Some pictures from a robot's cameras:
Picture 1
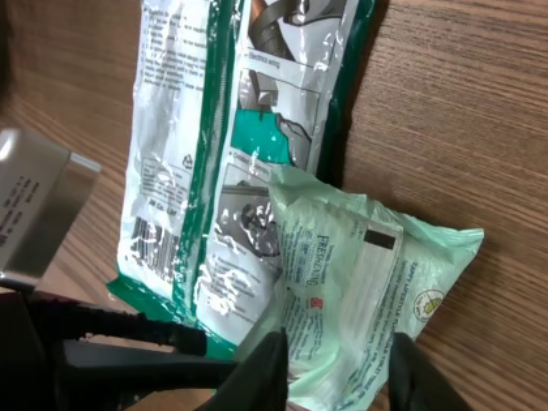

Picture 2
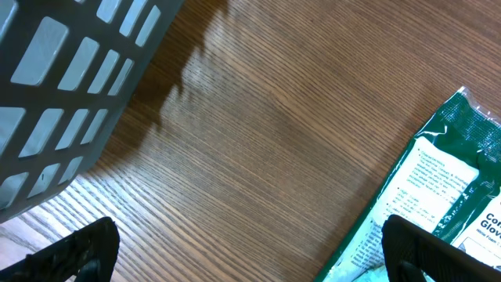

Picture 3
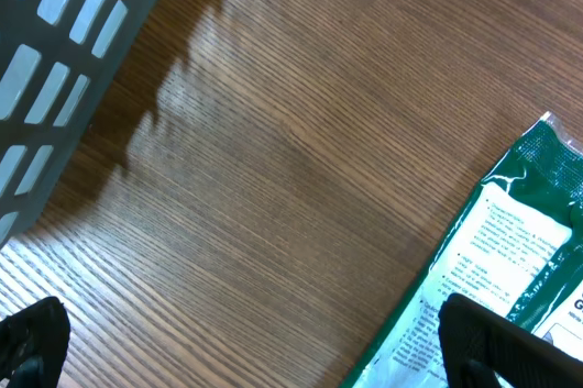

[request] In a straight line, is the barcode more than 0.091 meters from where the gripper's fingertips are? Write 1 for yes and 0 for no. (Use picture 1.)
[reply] 1
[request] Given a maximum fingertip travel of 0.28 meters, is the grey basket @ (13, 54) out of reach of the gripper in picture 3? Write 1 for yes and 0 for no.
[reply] 0
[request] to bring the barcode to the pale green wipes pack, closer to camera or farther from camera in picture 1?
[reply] closer
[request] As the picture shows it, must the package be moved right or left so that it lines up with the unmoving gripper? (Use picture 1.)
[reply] right
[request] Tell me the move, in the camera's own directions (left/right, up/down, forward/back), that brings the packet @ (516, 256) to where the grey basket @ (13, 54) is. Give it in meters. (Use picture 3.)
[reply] 0.230 to the left, 0.085 up, 0.071 back
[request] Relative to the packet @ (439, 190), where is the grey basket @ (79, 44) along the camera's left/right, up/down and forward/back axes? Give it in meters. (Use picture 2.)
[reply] 0.231 to the left, 0.086 up, 0.071 back
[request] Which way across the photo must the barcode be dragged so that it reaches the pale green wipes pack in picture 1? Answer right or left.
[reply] right
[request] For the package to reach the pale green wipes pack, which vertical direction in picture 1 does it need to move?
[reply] down
